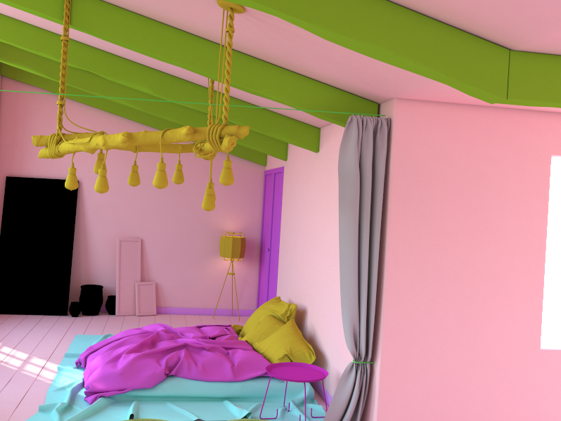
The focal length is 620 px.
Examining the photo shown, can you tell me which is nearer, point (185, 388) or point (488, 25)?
point (488, 25)

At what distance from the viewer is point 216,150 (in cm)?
413

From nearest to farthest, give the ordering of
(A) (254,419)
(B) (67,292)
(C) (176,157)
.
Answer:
(A) (254,419) → (B) (67,292) → (C) (176,157)

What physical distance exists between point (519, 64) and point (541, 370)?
10.0 ft

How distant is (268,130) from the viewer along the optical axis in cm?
723

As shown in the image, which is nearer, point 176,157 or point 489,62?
point 489,62

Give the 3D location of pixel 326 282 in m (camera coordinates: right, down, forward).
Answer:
(0.49, 0.78, 6.74)

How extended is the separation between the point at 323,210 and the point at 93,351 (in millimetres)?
3078

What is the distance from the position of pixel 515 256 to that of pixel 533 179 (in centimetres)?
67

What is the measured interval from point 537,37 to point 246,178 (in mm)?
7984

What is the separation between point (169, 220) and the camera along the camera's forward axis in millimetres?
10672

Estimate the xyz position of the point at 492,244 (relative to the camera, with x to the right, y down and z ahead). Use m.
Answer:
(1.76, 0.28, 5.26)

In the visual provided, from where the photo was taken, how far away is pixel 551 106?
3.56m

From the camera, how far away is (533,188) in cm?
532

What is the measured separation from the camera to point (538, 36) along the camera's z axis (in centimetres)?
315

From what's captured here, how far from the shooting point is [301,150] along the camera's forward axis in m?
8.24

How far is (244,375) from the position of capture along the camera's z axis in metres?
6.42

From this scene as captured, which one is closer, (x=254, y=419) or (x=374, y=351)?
(x=374, y=351)

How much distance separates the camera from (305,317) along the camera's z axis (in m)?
7.56

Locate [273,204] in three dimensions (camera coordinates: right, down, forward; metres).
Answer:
(-0.12, -0.10, 10.08)

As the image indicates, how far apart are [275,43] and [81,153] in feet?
21.8

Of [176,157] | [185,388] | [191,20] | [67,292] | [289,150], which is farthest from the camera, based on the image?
[176,157]

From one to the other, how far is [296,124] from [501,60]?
4032mm
